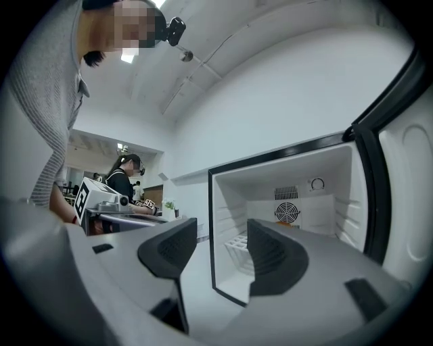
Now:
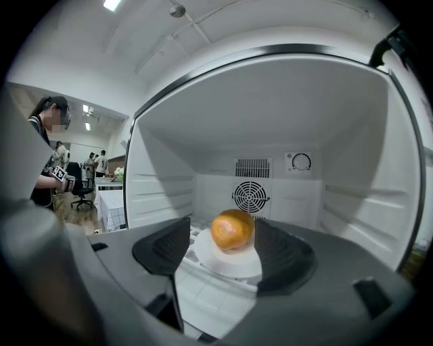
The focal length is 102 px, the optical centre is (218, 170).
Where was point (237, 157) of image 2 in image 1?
[274, 187]
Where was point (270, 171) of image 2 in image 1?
[298, 194]
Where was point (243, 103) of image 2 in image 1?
[279, 168]
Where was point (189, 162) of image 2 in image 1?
[242, 194]
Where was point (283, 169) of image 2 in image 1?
[306, 191]
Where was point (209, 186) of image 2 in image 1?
[257, 209]
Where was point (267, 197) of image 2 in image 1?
[298, 211]
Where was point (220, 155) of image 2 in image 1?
[262, 187]
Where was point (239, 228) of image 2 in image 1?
hidden
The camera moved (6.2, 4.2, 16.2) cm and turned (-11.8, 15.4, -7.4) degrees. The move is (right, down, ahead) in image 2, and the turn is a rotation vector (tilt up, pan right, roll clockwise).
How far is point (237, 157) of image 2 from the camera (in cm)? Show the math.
In image 1: (274, 187)
Lens distortion: too large to triangulate
Depth ≈ 28.2 cm
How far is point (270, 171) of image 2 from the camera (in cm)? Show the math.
In image 1: (298, 194)
Lens distortion: too large to triangulate
Depth ≈ 23.9 cm
